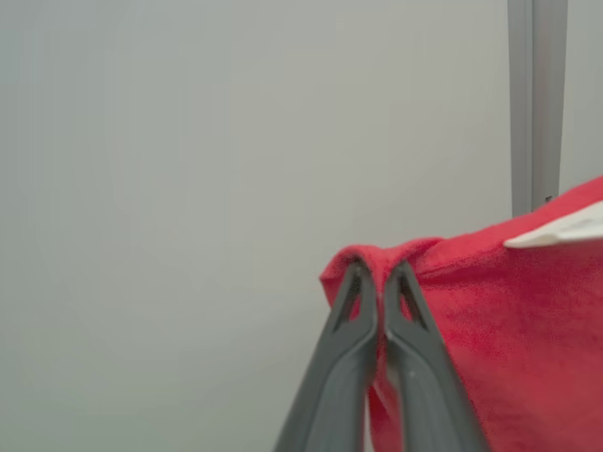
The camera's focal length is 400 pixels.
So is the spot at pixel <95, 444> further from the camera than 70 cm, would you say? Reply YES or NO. NO
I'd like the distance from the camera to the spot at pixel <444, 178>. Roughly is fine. 41 cm
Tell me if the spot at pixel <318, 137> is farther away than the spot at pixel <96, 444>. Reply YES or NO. NO
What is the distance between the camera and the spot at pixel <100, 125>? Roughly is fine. 33 cm
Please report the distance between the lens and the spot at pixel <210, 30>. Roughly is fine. 32 cm
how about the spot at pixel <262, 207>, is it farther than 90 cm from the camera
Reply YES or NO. NO
